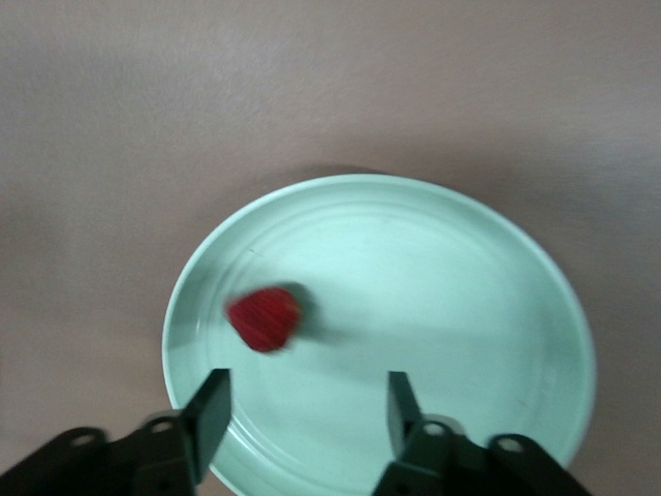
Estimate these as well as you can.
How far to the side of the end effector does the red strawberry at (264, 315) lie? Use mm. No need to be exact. 20 millimetres left
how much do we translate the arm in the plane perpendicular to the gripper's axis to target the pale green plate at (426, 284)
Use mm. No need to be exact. 54 millimetres right, 44 millimetres up
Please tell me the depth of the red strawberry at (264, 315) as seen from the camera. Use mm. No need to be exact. 179 millimetres
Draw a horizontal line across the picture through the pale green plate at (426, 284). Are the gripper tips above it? no
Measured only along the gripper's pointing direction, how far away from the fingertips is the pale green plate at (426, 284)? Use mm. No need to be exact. 30 millimetres
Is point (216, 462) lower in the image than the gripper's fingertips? yes
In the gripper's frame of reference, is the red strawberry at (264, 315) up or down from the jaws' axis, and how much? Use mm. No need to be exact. 33 millimetres up
